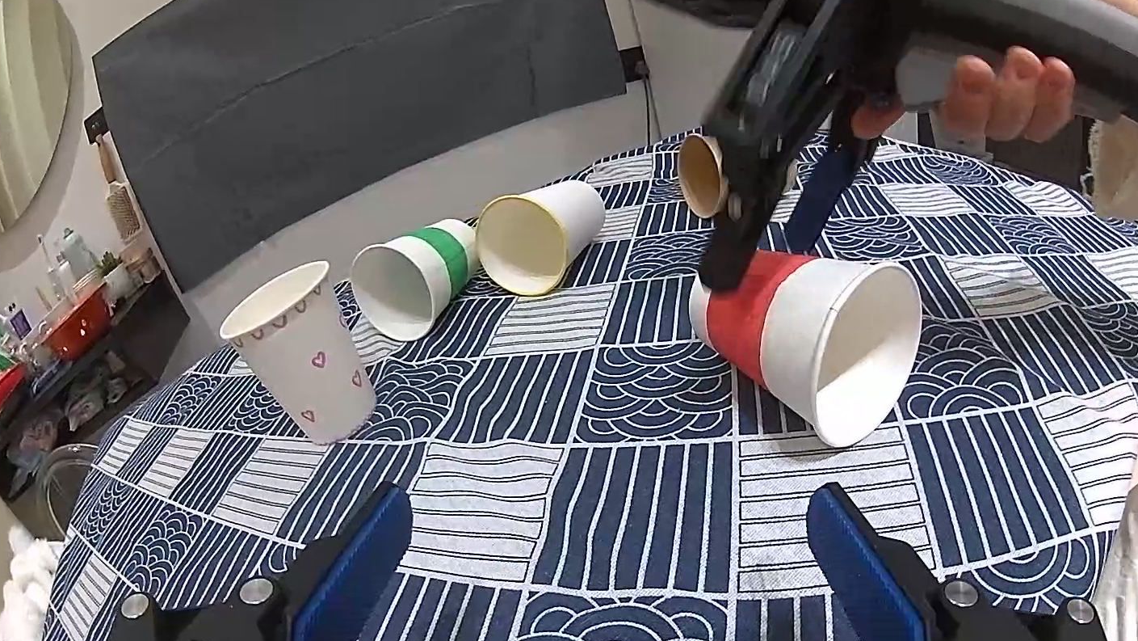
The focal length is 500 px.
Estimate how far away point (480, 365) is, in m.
0.29
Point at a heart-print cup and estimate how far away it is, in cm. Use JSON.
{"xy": [291, 335], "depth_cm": 21.4}
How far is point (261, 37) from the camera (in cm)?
65.7
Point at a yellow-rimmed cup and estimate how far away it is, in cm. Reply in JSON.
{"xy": [534, 236], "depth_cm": 33.3}
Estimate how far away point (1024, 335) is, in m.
0.20
